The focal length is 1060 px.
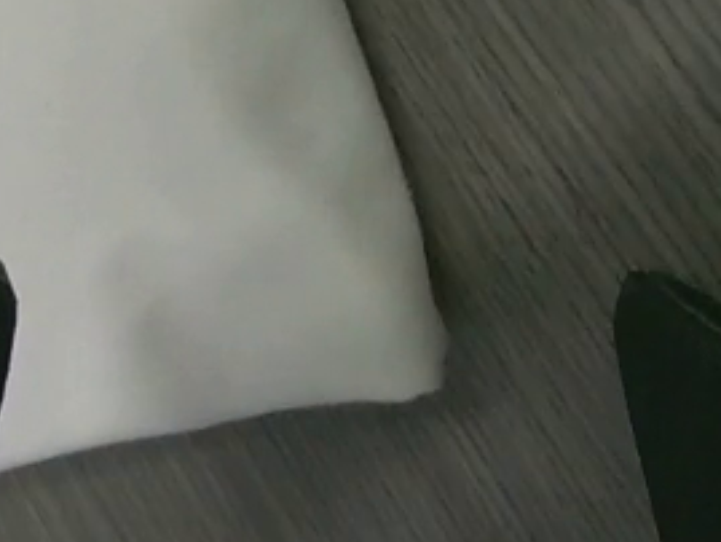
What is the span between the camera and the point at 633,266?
15.5cm

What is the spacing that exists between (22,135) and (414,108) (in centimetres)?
7.4

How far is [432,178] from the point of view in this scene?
0.550 feet

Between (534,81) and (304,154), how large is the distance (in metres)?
0.039

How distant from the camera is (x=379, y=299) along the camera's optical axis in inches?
6.56

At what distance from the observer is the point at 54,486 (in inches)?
9.13

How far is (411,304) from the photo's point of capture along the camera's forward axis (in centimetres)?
16.6

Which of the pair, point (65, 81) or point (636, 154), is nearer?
point (636, 154)

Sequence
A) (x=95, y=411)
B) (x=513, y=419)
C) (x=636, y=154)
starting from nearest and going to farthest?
(x=636, y=154)
(x=513, y=419)
(x=95, y=411)

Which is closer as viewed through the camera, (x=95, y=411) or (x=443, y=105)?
(x=443, y=105)

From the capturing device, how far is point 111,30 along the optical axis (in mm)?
176

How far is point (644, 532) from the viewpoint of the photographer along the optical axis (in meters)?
0.164

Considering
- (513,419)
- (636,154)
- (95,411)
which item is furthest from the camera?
(95,411)

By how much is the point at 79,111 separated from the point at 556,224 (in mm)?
86

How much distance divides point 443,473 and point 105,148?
8.0cm

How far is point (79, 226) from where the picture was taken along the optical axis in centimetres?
18.8

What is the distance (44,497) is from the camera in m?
0.235

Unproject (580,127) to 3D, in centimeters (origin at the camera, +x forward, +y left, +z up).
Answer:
(15.3, -3.2, 2.1)

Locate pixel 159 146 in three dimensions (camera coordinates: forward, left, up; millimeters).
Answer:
(180, 35, 22)

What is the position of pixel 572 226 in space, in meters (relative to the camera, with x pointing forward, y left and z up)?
(0.158, -0.032, 0.007)

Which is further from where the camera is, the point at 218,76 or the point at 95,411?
the point at 95,411

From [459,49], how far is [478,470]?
0.224ft

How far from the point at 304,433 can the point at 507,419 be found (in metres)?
0.040
